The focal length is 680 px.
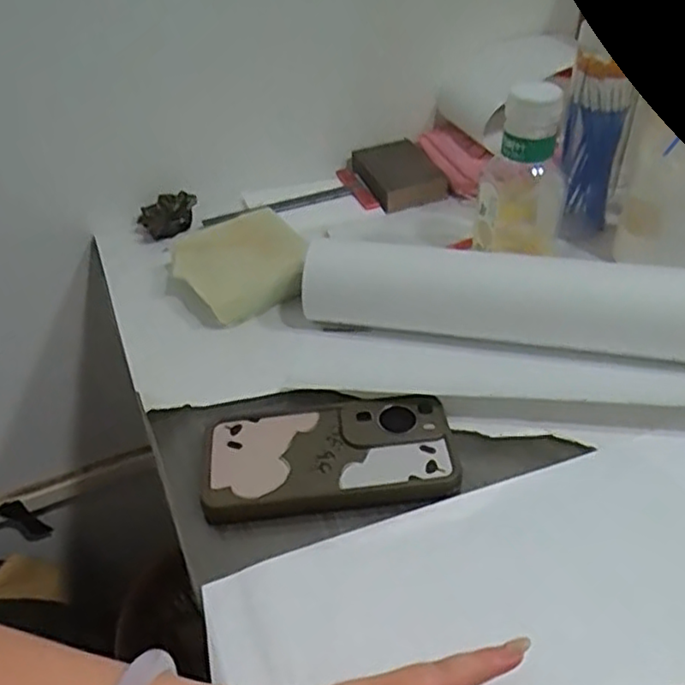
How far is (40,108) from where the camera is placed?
1.374 ft

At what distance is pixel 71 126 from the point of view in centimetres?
46.9

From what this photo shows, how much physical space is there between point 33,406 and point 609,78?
693 millimetres

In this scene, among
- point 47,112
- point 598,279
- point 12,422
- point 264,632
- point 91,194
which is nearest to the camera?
point 264,632

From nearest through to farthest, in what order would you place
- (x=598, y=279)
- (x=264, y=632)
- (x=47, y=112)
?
1. (x=264, y=632)
2. (x=47, y=112)
3. (x=598, y=279)

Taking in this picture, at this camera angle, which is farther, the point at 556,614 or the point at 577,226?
the point at 577,226

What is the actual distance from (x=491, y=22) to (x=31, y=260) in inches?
20.53

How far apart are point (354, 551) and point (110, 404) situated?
19.65 inches

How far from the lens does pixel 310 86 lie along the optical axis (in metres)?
0.639

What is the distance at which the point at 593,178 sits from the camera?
620 millimetres

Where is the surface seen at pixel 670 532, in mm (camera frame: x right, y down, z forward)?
(196, 113, 407)

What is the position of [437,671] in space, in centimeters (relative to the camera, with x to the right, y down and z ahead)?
(4.5, 15.5, 32.0)

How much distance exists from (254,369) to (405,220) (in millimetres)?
234

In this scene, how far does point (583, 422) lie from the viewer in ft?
1.502

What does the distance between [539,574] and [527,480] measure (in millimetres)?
58

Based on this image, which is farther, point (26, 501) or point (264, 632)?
point (26, 501)

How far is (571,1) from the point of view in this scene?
72.6cm

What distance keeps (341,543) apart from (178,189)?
41.8cm

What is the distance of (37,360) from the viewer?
770 mm

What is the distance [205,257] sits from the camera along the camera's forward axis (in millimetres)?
570

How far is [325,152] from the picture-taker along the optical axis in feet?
2.352

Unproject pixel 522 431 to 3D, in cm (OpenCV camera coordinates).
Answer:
(12.2, 6.0, 46.2)
